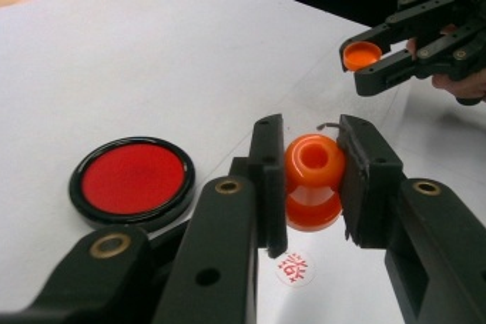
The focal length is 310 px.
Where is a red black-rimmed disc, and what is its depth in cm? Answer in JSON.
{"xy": [133, 179], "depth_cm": 18.3}
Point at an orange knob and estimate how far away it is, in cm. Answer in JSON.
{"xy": [315, 160], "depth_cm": 9.9}
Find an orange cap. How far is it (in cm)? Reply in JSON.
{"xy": [361, 53], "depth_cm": 22.7}
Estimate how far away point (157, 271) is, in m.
0.063
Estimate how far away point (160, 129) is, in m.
0.232
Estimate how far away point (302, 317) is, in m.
0.158
